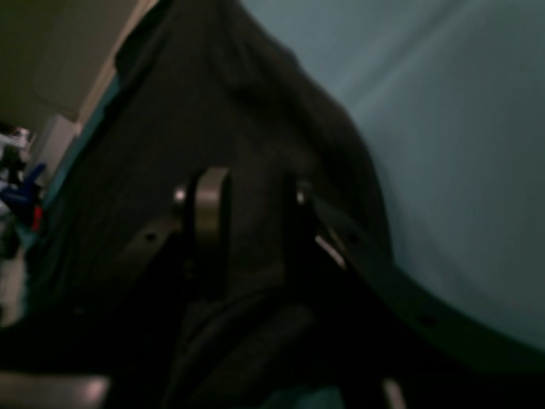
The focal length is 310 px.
- What is the direct line distance between point (256, 75) and point (534, 121)? Use mm. No need to be exact. Number only.
= 194
- What is the direct line distance between point (515, 88) and point (518, 99)? Use mm. No need to be exact. Number only.
= 6
- What is the direct line distance between point (286, 112) and point (506, 83)? Use mm. No need to be exact. Number only.
= 136
- Estimate depth: point (506, 83). Use mm. No need to be exact. Number only.
= 150
- From where this photo was taken, how far away is point (515, 88)? Use mm. No need to be exact. Number only.
= 147
- Depth comparison between point (256, 75) and point (495, 101): which is farther?
= point (256, 75)
- Of point (534, 121) and point (286, 112), which sits deeper in the scene?
= point (286, 112)
